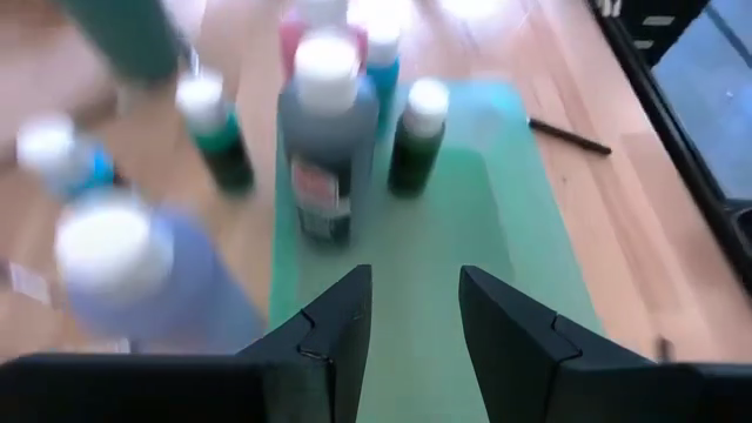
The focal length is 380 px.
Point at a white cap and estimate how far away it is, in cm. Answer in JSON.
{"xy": [327, 64], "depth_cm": 15.4}
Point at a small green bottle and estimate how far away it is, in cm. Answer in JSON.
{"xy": [421, 125], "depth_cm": 24.6}
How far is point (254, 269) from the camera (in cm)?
28.1
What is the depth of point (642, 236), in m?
0.325
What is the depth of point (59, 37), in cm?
37.4
